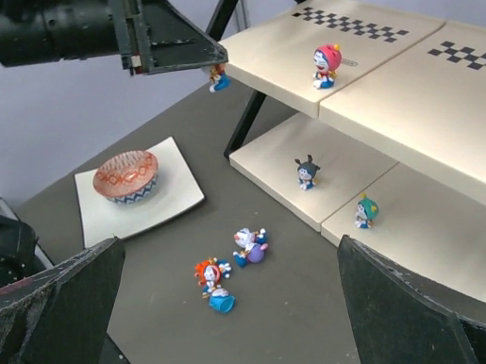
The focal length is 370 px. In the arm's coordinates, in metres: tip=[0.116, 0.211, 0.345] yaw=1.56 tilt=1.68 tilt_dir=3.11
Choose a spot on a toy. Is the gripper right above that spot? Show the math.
Toy: at (326, 57)
Spot straight below the gripper: below the picture
Error right in the picture ≈ 0.087 m
Error up in the picture ≈ 0.282 m
Picture right, in the arm's axes = (cos(yaw), sin(yaw)) = (cos(1.56), sin(1.56)) = (0.011, 1.000)
Picture up, in the arm's axes = (-sin(yaw), cos(yaw)) = (-1.000, 0.011)
Move = error right × picture right + error up × picture up = 0.087 × (0.011, 1.000) + 0.282 × (-1.000, 0.011) = (-0.281, 0.090) m
New position = tip + move = (0.116, 0.211) + (-0.281, 0.090) = (-0.165, 0.301) m
Length of the move = √((-0.281)² + 0.090²) = 0.295 m
Lined up (within 0.02 m)? 0.295 ≥ 0.02, so no
